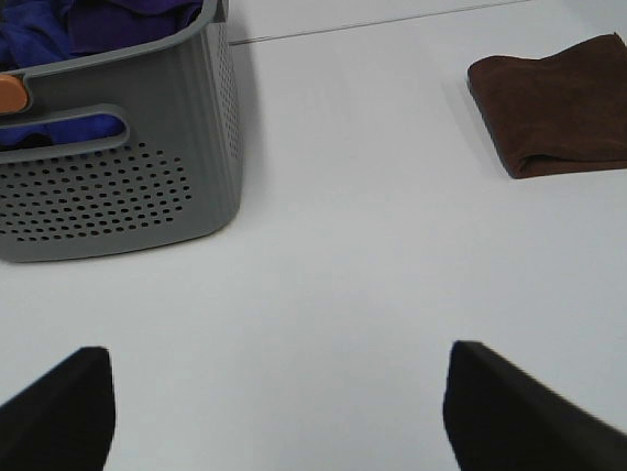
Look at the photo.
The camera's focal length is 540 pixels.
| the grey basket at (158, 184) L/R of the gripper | Left |
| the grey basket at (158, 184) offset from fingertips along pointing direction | 0.313 metres |
